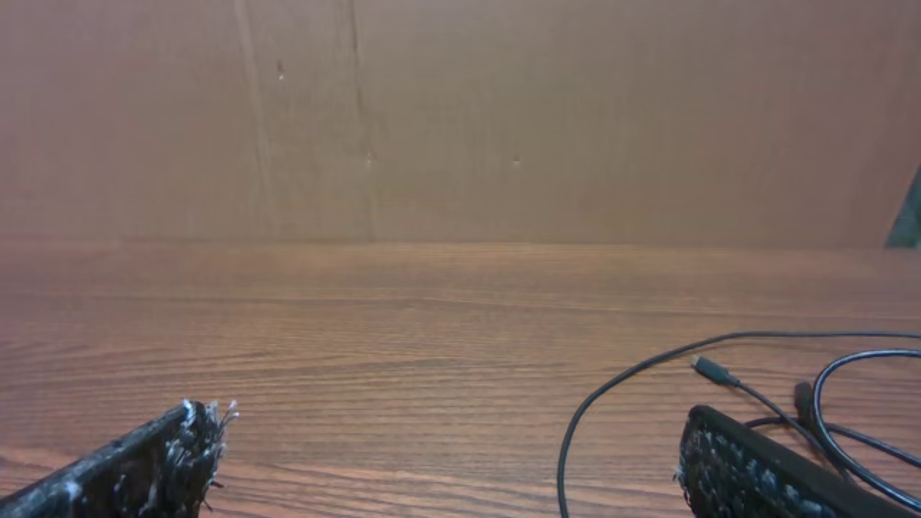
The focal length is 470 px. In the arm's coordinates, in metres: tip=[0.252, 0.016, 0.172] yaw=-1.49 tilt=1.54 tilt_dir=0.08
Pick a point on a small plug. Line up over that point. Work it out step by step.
Small plug: at (708, 367)
Going straight down, the gripper lands: below the picture
Offset right in the picture ≈ 0.201 m
Offset up in the picture ≈ 0.234 m
Picture right, in the arm's axes = (cos(yaw), sin(yaw)) = (cos(-1.49), sin(-1.49)) = (0.081, -0.997)
Picture up, in the arm's axes = (-sin(yaw), cos(yaw)) = (0.997, 0.081)
Move = offset right * picture right + offset up * picture up = 0.201 * (0.081, -0.997) + 0.234 * (0.997, 0.081) = (0.250, -0.181) m
New position = tip + move = (0.252, 0.016) + (0.250, -0.181) = (0.502, -0.165) m
Length of the move = sqrt(0.250^2 + (-0.181)^2) = 0.309 m
Lined up before moving (within 0.02 m)? 0.309 >= 0.02, so no
